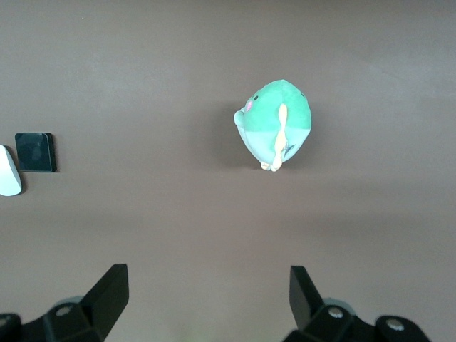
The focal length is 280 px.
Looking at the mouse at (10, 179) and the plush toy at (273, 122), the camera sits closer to the plush toy.
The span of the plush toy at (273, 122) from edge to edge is 117 mm.
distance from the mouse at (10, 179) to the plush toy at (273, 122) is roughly 584 mm
